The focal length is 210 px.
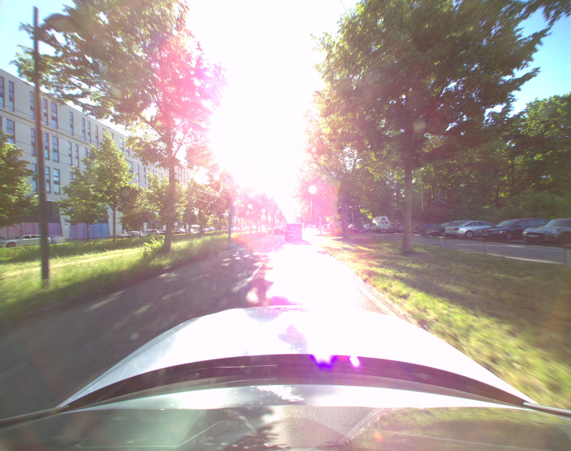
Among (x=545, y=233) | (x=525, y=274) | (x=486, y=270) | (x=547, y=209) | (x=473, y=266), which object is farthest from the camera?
(x=547, y=209)

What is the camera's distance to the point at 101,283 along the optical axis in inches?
204

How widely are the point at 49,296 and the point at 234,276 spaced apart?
3.83 meters

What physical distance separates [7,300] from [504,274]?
10554mm

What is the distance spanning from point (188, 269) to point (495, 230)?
2005cm

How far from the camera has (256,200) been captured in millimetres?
29810

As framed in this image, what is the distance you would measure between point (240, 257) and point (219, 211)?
135 feet

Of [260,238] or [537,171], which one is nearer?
[260,238]

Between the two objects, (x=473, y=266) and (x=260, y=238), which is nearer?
(x=473, y=266)

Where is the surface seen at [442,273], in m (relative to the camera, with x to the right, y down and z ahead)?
(4.20, 1.32, 5.85)

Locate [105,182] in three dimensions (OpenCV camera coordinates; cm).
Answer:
(-1563, -348, 1815)

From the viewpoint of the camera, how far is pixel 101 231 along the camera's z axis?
4689cm

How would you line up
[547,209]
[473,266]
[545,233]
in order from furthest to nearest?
1. [547,209]
2. [545,233]
3. [473,266]

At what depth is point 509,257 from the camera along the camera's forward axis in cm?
840

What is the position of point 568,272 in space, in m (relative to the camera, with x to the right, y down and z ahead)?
(6.69, 1.15, 5.13)

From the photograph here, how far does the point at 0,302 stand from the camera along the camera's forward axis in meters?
3.54

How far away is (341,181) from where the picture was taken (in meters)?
19.5

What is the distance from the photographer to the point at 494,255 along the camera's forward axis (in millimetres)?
8391

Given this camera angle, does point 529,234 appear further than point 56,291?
Yes

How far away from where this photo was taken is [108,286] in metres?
5.16

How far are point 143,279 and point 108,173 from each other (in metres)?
16.9

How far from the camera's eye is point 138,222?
39.0 m

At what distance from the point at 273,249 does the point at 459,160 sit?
34.7 ft
